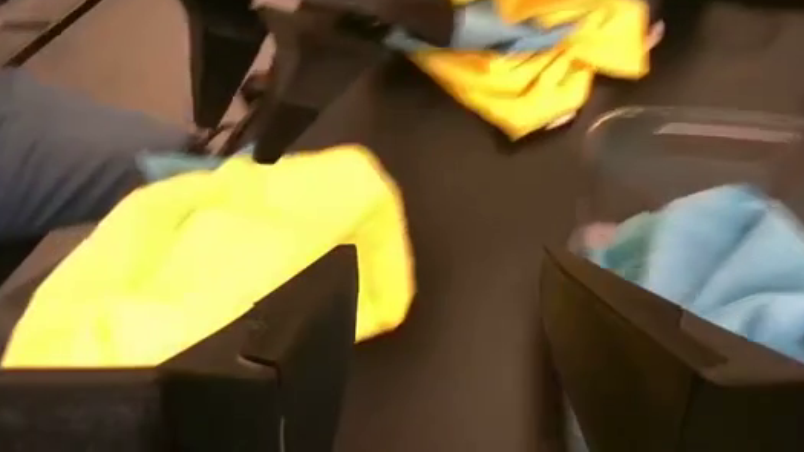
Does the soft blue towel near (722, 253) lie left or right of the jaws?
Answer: Right, as far as I can tell.
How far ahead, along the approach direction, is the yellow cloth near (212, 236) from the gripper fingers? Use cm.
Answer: About 17.8 centimetres along the axis.
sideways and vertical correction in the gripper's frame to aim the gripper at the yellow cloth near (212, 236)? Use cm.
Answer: Move 13.1 centimetres left and 8.5 centimetres down.
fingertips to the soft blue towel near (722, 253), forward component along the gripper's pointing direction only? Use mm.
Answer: 111 millimetres along the approach axis.
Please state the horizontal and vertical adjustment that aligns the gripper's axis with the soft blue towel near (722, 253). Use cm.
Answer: It's 13.9 centimetres right and 5.9 centimetres down.
